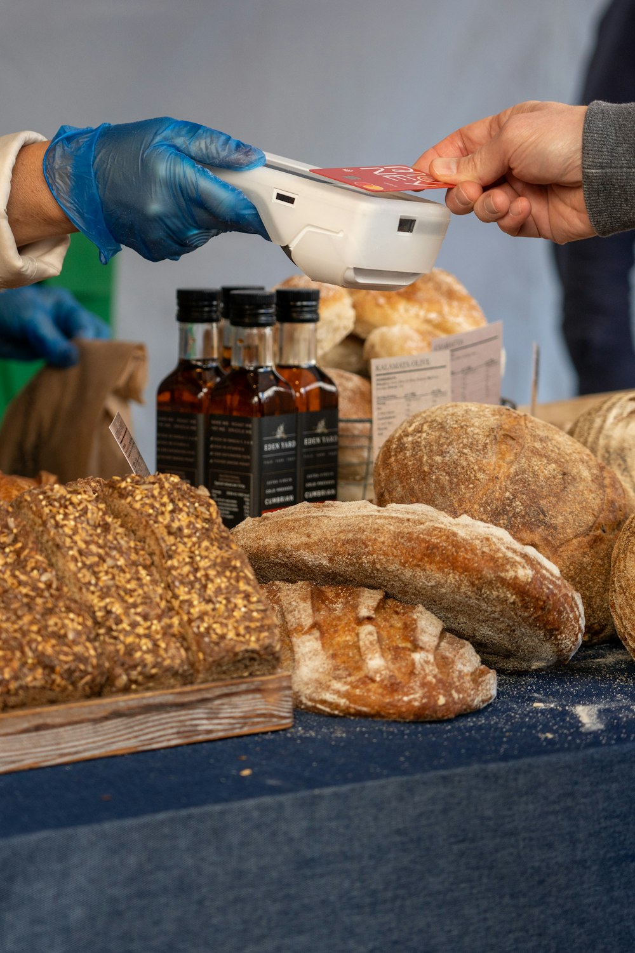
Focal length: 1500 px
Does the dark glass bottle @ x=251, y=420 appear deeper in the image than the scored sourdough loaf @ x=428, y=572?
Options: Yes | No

Yes

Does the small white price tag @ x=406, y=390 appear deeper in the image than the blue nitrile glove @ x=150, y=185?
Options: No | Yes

Yes

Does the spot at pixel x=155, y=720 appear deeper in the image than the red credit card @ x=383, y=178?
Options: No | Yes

No

